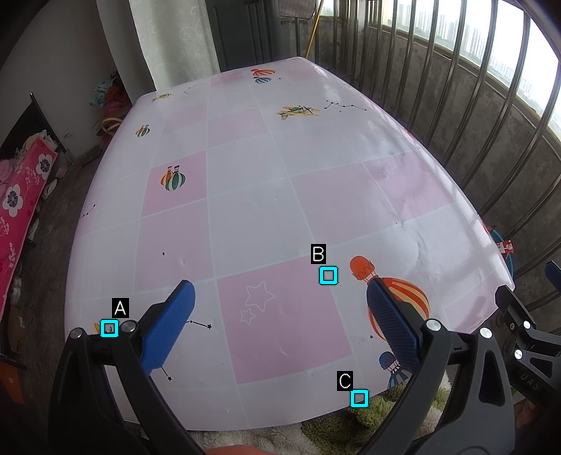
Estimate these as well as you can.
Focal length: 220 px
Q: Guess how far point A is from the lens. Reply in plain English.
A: The estimated depth of point A from the camera is 6.1 inches.
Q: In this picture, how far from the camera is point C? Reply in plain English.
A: From where the picture was taken, point C is about 4.7 inches away.
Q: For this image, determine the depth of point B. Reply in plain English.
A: The distance from the camera to point B is 7.2 inches.
